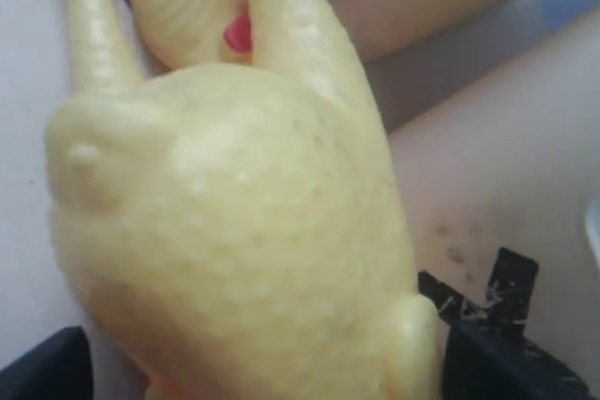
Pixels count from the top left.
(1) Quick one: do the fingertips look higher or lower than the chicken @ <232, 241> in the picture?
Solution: The fingertips are lower in the picture.
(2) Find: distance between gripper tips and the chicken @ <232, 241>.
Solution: I'd put it at 0.043 m.
